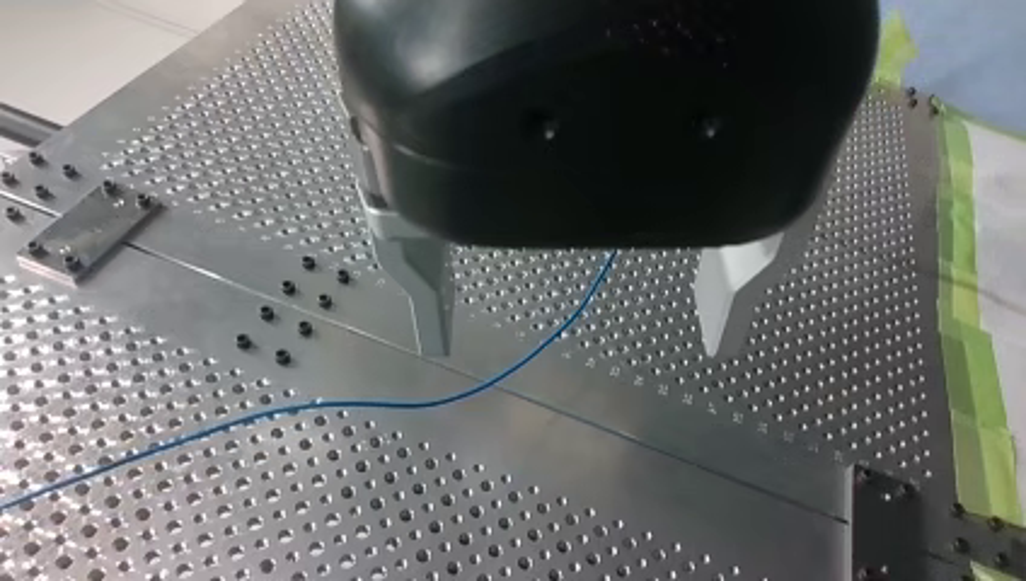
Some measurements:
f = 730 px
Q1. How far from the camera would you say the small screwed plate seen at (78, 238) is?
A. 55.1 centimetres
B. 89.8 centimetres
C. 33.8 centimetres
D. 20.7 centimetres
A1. A

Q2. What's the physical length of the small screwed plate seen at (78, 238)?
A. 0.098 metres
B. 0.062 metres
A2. A

